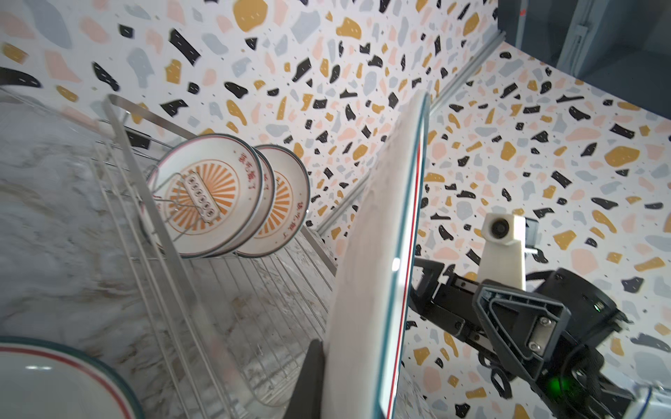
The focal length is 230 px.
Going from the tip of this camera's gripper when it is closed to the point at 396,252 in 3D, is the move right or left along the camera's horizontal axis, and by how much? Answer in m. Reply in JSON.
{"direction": "right", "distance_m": 0.019}

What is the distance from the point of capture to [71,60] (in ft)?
1.209

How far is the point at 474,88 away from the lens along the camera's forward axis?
860mm

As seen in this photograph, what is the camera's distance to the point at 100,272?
0.843 feet

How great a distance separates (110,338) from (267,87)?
518mm

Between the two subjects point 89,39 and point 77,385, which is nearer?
point 77,385

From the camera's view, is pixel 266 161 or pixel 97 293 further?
pixel 266 161

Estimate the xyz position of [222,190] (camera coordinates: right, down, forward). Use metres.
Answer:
(-0.157, -0.040, 0.338)

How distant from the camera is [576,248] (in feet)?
2.104

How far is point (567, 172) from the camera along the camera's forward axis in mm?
694

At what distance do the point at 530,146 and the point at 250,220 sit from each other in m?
0.892

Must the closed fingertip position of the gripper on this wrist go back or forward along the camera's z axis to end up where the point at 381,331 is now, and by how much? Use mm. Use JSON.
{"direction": "back", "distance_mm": 32}

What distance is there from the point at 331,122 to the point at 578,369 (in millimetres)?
680

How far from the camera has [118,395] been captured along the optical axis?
0.182 m

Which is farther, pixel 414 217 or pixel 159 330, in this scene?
pixel 159 330

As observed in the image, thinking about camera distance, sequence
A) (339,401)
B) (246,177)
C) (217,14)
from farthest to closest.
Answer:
1. (217,14)
2. (246,177)
3. (339,401)

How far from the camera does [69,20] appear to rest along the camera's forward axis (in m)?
0.344

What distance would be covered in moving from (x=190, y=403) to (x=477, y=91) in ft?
3.601

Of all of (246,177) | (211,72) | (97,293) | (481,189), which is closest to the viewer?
(97,293)

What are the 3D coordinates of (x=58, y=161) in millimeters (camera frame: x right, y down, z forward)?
(-365, -76, 313)

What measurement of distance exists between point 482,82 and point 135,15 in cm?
99.6

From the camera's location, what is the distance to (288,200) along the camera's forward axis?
0.429 metres

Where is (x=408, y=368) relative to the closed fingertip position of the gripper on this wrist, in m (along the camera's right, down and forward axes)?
(0.242, 0.383, 0.645)

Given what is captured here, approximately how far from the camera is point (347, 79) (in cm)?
64.8

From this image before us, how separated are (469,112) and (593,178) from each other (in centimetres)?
39.8

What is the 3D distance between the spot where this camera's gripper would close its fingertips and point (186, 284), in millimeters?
155

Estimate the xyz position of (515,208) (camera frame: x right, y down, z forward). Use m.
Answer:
(0.572, -0.035, 0.729)
